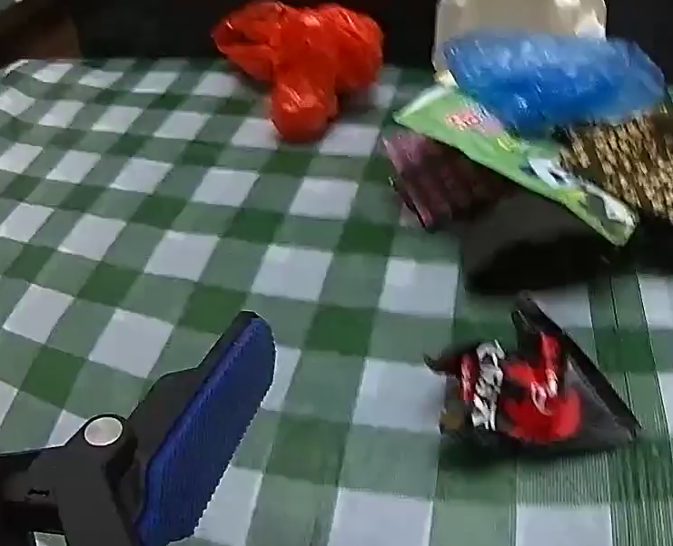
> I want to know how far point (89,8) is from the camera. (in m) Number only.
0.440
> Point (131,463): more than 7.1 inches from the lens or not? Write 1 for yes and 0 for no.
0
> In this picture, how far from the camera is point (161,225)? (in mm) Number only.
294
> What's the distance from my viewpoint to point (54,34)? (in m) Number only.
1.349
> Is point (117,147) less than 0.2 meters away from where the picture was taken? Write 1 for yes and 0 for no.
0
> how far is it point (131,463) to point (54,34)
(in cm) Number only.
163.6
